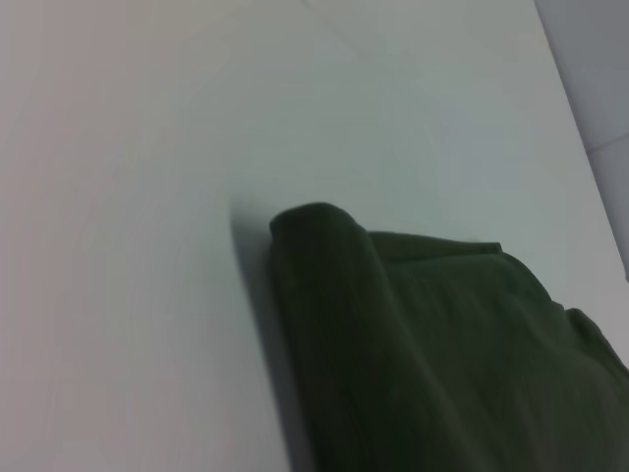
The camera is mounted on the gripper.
Work out how far pixel column 169, row 433 is from the camera's viewpoint. Measure in cm. No need to be exact. Just the number.
16

Depth difference? pixel column 543, row 103 vs. pixel column 187, row 145. Measure in cm. No need to be exact. Just the number.
52

Pixel column 228, row 89 is how far from the camera (cm)? No need to be exact. Just the number.
24

Now determine: pixel column 162, row 427 or pixel column 308, row 18, which is farther from the camera?
pixel column 308, row 18

I'd like to know the distance between pixel column 169, row 433 and pixel column 187, row 145. Measure in cm. No need to be exact. Just the number.
10

